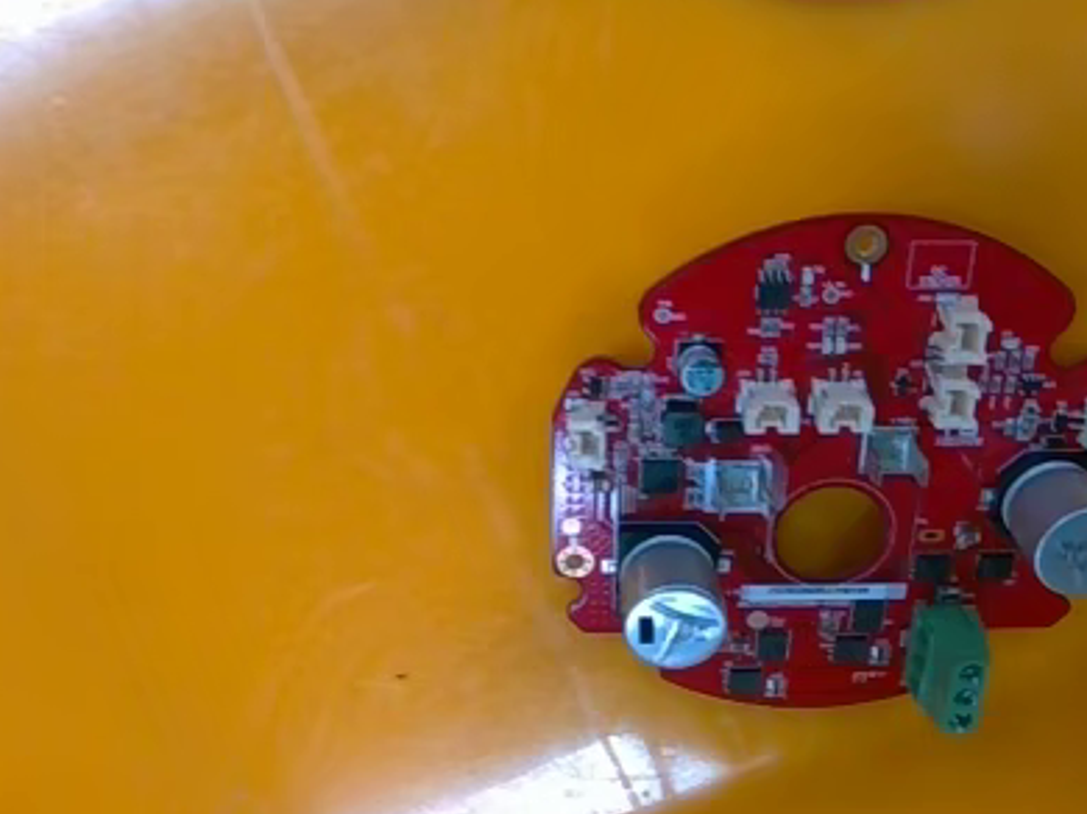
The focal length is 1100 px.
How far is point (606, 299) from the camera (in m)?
0.176
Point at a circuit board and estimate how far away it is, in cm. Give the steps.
Location: (918, 372)
Opposite edges: (568, 574), (1056, 361)
Size in pixels = sqrt((1056 - 568)^2 + (574 - 361)^2) = 532 px
Actual size ≈ 8.4 cm
Distance = focal length * actual size / size in pixels = 1100 * 8.4 / 532 = 17.4 cm
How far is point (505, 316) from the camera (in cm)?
17.7
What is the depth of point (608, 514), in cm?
17.8
